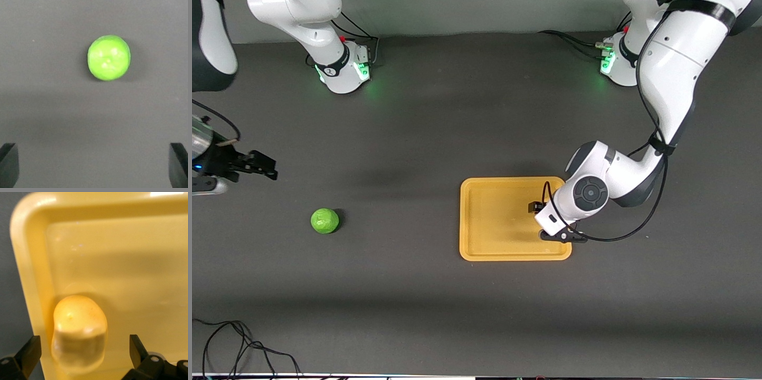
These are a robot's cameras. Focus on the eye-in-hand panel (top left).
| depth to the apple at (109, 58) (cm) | 41 |
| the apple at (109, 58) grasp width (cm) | 7 |
